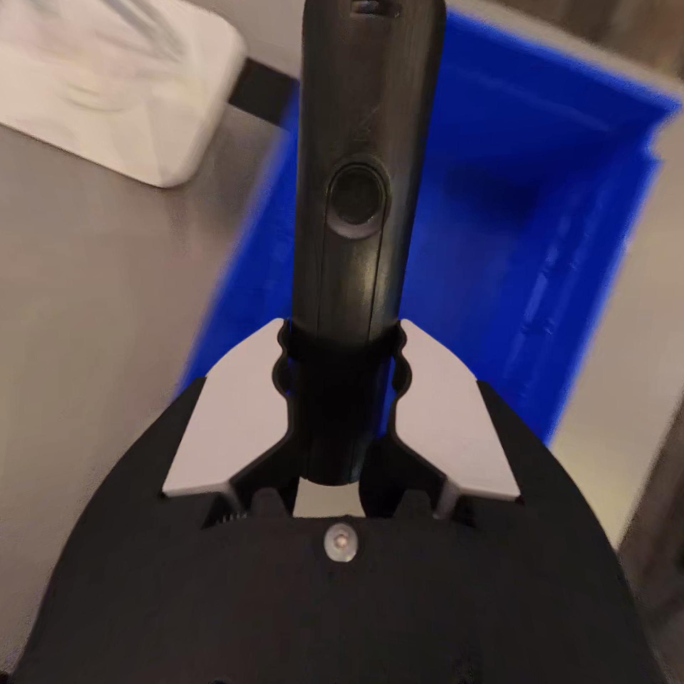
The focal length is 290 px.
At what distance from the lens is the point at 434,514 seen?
0.067 metres

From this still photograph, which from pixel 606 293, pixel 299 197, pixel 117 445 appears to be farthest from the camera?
pixel 117 445

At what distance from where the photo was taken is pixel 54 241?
10.49 inches

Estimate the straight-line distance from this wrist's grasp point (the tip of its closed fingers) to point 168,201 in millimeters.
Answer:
237

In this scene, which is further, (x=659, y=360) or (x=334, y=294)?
(x=659, y=360)

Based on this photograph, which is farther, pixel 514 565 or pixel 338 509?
pixel 338 509

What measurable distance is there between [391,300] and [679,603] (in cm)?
187.5

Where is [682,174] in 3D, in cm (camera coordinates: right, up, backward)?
(32.0, 15.8, -27.0)

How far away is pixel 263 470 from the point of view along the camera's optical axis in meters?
0.067

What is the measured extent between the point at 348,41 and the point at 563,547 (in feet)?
0.424

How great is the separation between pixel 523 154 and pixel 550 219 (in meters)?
0.059

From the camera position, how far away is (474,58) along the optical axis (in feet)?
0.608

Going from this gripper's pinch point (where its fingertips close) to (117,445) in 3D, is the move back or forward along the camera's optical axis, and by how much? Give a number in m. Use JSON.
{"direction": "forward", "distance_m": 0.122}

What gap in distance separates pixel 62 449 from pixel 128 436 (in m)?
0.061

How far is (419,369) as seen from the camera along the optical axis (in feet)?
0.315

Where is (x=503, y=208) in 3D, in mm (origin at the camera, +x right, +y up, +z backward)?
(152, 126, -270)

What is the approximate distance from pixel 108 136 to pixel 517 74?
338 millimetres

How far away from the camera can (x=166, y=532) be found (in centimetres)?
5.4

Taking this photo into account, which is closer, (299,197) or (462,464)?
(462,464)

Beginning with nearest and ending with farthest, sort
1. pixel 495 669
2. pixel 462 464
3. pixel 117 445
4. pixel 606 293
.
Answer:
pixel 495 669, pixel 462 464, pixel 606 293, pixel 117 445

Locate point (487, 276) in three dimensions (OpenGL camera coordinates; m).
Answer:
(0.136, 0.061, -0.269)

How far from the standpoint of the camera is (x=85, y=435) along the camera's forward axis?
266 millimetres

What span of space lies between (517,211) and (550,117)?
0.258ft

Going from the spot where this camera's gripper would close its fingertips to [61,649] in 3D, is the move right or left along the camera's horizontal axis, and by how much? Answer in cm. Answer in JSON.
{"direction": "left", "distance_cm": 4.0}

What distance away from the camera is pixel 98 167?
0.267m

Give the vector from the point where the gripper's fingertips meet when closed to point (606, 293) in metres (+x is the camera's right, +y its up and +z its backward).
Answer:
(0.155, 0.020, -0.024)

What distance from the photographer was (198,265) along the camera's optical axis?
267mm
